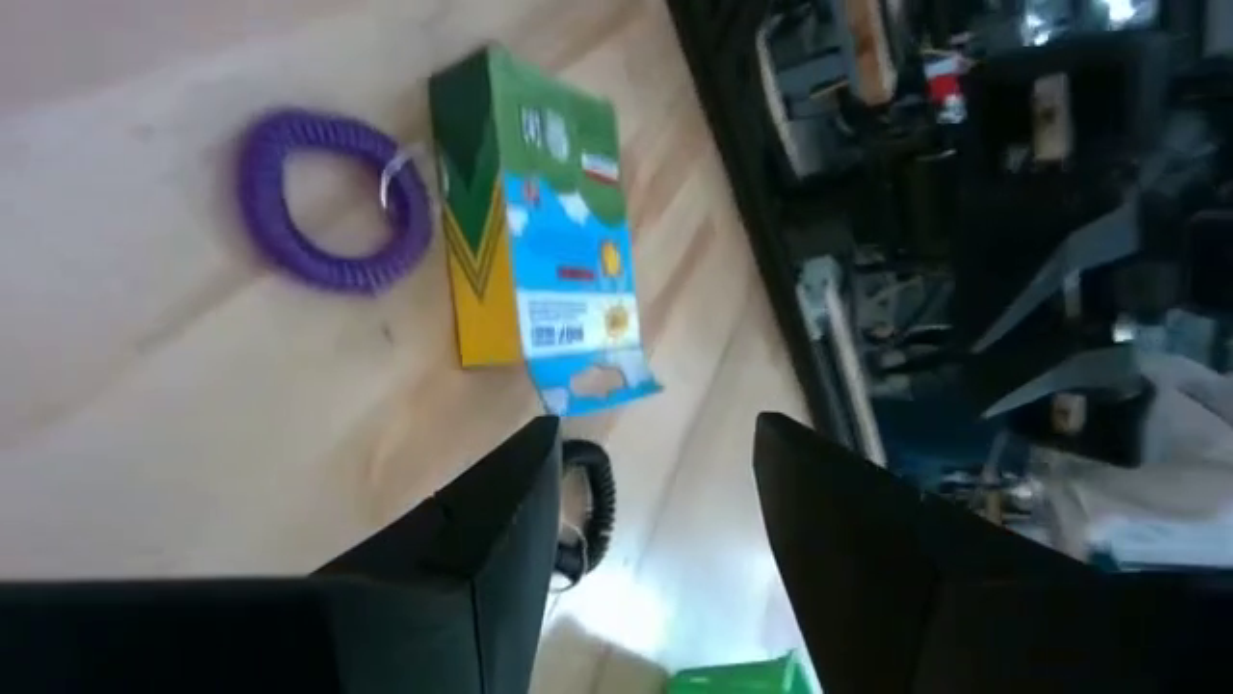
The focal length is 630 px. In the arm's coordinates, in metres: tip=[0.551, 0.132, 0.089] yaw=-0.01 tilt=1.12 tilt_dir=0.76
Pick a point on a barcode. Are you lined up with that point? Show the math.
Barcode: at (550, 336)
Going straight down, the gripper lands at: (343, 483)
Error right in the image ≈ 0.047 m
Error up in the image ≈ 0.047 m
Image right, in the arm's axes = (cos(yaw), sin(yaw)) = (cos(-0.01), sin(-0.01)) = (1.000, -0.010)
Image up, in the arm's axes = (-sin(yaw), cos(yaw)) = (0.010, 1.000)
Move = error right × image right + error up × image up = 0.047 × (1.000, -0.010) + 0.047 × (0.010, 1.000) = (0.047, 0.047) m
Target = tip + move = (0.551, 0.132) + (0.047, 0.047) = (0.598, 0.179) m
Length of the move = √(0.047² + 0.047²) = 0.066 m
Lined up (within 0.02 m)? 0.066 ≥ 0.02, so no
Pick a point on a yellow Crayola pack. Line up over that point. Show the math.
Yellow Crayola pack: at (528, 143)
Going straight down, the gripper lands at: (343, 483)
Error right in the image ≈ 0.029 m
Error up in the image ≈ 0.106 m
Image right, in the arm's axes = (cos(yaw), sin(yaw)) = (cos(-0.01), sin(-0.01)) = (1.000, -0.010)
Image up, in the arm's axes = (-sin(yaw), cos(yaw)) = (0.010, 1.000)
Move = error right × image right + error up × image up = 0.029 × (1.000, -0.010) + 0.106 × (0.010, 1.000) = (0.030, 0.106) m
Target = tip + move = (0.551, 0.132) + (0.030, 0.106) = (0.581, 0.238) m
Length of the move = √(0.030² + 0.106²) = 0.110 m
Lined up to begin with (within 0.02 m)? 0.110 ≥ 0.02, so no
